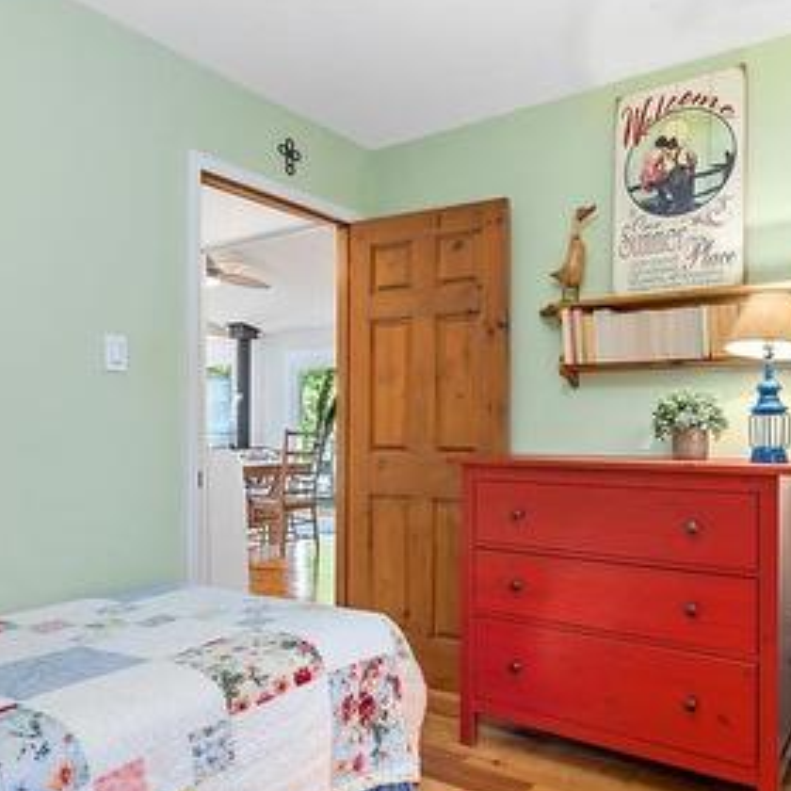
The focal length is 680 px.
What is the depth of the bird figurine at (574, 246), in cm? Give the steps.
Endpoints: (580, 205), (562, 300)
Actual size: about 36.7 cm
Size in the image = sqrt((580 - 562)^2 + (300 - 205)^2) = 97 px
Distance = focal length * actual size / size in the image = 680 * 36.7 / 97 = 257.3 cm
